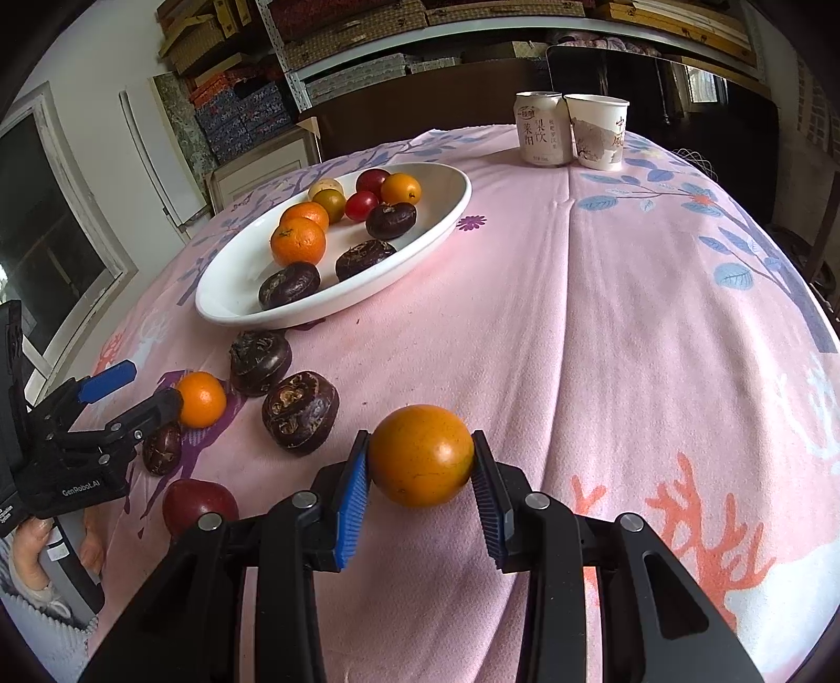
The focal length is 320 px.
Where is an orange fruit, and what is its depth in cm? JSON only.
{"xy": [421, 446], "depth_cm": 9.8}
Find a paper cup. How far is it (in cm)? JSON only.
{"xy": [599, 119], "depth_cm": 22.5}
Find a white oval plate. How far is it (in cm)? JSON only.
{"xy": [226, 295], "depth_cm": 24.8}
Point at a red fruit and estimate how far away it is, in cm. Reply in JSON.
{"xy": [363, 202], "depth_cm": 27.1}
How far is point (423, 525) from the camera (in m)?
0.113
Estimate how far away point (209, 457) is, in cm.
16.2
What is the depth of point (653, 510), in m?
0.090
